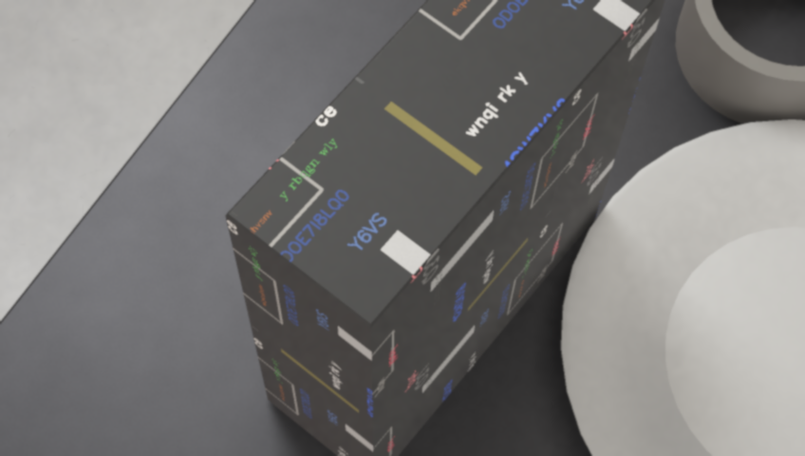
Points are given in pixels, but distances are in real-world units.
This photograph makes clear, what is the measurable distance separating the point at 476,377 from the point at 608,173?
4.26 inches

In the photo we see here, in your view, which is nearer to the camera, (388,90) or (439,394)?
(388,90)

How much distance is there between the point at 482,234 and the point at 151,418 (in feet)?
0.711

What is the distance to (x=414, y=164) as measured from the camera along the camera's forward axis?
0.501 meters

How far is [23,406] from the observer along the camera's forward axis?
677 millimetres

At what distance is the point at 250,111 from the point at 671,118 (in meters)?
0.203

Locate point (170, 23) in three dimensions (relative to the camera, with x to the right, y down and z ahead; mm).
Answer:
(-238, -209, 1569)

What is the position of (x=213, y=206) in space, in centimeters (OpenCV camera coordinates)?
(-8.9, -1.0, 71.6)

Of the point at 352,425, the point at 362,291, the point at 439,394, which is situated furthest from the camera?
the point at 439,394

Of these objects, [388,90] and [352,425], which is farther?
[352,425]

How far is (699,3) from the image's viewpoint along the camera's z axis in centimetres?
70.8

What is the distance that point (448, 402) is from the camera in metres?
0.680

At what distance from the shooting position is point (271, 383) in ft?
2.118

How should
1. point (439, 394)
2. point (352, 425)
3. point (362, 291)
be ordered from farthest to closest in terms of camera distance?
point (439, 394) > point (352, 425) > point (362, 291)

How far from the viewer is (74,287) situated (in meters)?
0.700

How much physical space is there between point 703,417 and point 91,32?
3.395ft

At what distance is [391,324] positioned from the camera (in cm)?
50.0

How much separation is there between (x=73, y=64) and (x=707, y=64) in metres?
0.961

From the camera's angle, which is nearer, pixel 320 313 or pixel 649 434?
pixel 320 313

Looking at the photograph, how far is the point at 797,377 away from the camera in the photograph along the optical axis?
0.683 m

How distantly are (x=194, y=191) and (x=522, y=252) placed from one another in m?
0.182

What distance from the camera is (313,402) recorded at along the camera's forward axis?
618 mm

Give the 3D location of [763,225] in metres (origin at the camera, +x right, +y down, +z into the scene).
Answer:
(0.168, -0.001, 0.711)
